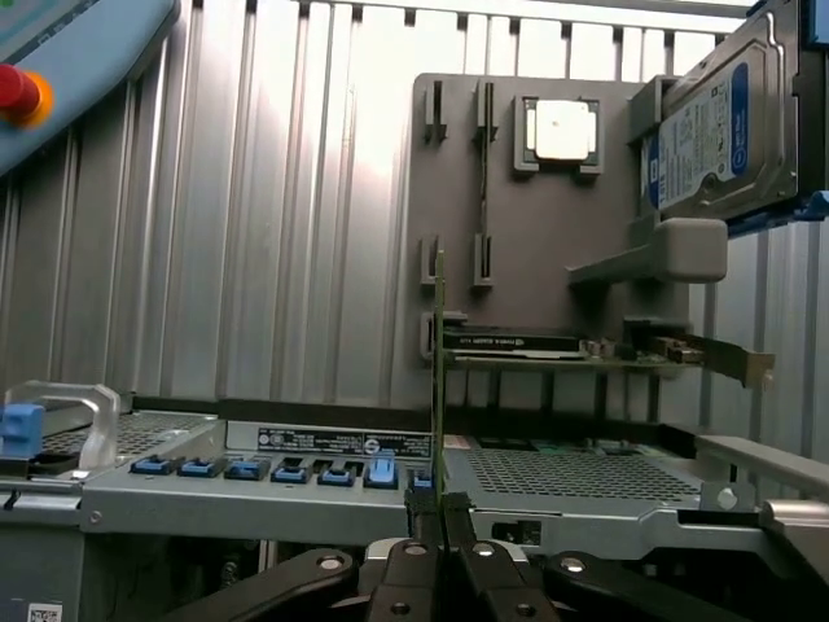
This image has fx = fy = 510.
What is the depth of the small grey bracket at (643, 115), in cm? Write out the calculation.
Actual span ≈ 4.8 cm
Opposite edges: (633, 144), (658, 75)
Span in pixels = √((658 − 633)² + (144 − 75)²) = 73 px
Depth = focal length × actual span ÷ span in pixels = 510 × 4.8 ÷ 73 = 33.5 cm
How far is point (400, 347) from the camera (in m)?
0.37
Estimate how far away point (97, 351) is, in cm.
36.5
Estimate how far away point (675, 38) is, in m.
0.39
